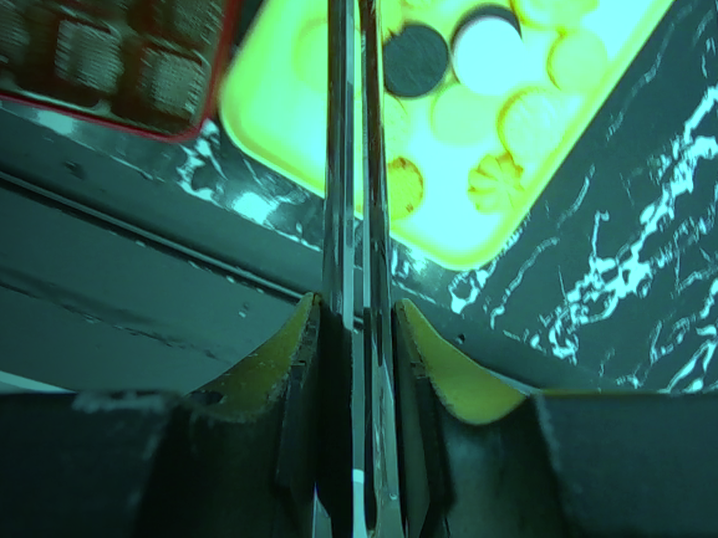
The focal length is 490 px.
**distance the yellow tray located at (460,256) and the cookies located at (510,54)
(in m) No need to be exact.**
0.14 m

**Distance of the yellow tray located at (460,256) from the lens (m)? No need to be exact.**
0.36 m

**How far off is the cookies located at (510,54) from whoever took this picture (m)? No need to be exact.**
0.31 m

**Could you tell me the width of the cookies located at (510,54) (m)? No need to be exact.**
0.05 m

